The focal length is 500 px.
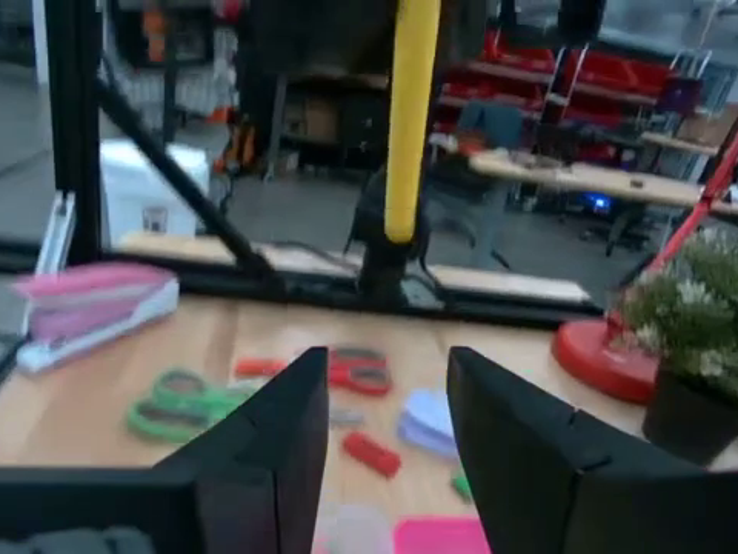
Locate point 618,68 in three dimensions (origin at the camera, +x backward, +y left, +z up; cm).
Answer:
(-407.9, -197.7, 165.5)

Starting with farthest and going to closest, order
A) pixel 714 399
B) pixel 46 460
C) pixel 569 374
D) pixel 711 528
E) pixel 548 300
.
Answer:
1. pixel 548 300
2. pixel 569 374
3. pixel 714 399
4. pixel 46 460
5. pixel 711 528

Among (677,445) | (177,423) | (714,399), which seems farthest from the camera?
(677,445)

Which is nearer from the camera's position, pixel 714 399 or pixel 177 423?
pixel 177 423

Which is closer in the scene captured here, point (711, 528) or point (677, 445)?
point (711, 528)

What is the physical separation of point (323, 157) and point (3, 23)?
10.934ft

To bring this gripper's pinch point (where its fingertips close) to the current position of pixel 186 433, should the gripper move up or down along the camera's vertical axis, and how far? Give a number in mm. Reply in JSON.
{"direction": "down", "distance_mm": 102}

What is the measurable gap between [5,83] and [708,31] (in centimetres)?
652.7

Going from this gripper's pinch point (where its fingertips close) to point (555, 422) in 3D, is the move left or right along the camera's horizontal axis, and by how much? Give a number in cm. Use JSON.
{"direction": "right", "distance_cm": 2.2}

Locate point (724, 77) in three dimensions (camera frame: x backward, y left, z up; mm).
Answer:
(-4081, -2789, 1565)

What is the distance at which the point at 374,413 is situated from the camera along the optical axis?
1.496 ft

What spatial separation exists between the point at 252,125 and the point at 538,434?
12.205 feet

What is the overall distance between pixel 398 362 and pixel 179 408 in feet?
0.773

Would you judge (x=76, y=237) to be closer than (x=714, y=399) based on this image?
No

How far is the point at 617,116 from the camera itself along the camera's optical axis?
13.819 feet

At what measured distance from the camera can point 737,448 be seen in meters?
0.521

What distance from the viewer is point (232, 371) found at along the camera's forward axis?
0.467 meters

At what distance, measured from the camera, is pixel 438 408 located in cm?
45.5

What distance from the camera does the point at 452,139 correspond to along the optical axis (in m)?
3.041

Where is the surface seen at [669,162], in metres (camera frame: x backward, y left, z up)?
(-3.622, -2.103, 0.804)

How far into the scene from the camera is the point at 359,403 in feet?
1.518

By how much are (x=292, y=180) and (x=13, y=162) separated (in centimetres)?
189.1

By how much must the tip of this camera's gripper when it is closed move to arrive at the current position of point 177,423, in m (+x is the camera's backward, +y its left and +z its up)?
(-0.276, 0.156, -0.097)

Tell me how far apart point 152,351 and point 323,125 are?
11.570 ft

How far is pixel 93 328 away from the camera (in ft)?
1.475

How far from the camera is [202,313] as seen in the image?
0.550m

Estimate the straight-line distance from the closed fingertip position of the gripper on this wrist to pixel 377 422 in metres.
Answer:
0.354
